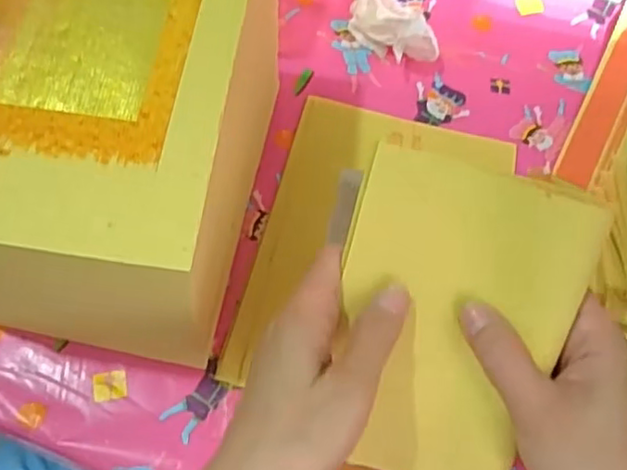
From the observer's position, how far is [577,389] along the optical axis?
0.292 meters

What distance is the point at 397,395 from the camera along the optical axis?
32.5 centimetres

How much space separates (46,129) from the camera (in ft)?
0.991

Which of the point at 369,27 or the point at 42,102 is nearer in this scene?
the point at 42,102

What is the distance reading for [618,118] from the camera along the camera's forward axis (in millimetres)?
516

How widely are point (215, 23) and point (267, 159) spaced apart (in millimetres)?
164

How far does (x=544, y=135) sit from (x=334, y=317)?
0.962 ft

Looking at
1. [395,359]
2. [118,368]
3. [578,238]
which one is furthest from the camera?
[118,368]

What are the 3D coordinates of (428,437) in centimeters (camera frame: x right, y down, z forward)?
(5.8, 10.2, 32.9)

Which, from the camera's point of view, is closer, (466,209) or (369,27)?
(466,209)

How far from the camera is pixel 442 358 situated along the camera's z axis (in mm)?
320

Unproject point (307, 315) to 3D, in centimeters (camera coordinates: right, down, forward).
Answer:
(-0.3, 3.6, 28.4)

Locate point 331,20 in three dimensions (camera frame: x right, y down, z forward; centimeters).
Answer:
(1.5, -18.1, 54.2)

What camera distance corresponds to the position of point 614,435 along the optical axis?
11.24 inches

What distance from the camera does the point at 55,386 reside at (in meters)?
0.404

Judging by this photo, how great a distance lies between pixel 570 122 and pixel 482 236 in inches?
10.40

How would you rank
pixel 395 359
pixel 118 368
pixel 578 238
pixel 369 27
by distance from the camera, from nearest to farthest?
pixel 578 238 → pixel 395 359 → pixel 118 368 → pixel 369 27

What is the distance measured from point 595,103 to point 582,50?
0.055 meters

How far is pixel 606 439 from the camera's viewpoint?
0.283 metres

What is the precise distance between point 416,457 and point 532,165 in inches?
10.22

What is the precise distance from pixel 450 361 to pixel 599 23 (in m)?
0.387

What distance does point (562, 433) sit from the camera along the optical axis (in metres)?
0.283
